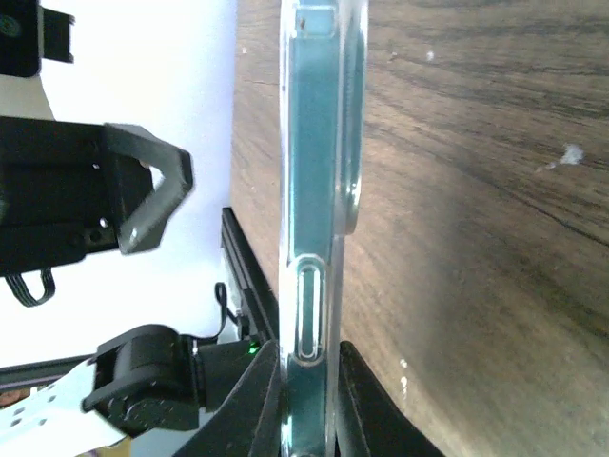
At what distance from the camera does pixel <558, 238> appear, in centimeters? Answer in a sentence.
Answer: From the viewpoint of this photo, pixel <558, 238> is 9.8 cm away.
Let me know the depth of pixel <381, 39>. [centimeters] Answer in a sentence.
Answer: In this image, the depth of pixel <381, 39> is roughly 16.9 cm.
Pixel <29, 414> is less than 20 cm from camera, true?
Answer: no
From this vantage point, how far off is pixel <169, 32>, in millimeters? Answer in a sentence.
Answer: The distance between the lens and pixel <169, 32> is 484 mm.
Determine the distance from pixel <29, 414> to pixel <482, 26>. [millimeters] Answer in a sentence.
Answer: The actual distance between pixel <29, 414> and pixel <482, 26> is close to 406 mm.
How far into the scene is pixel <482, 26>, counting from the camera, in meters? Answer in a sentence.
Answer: The camera sees pixel <482, 26> at a depth of 0.117 m.
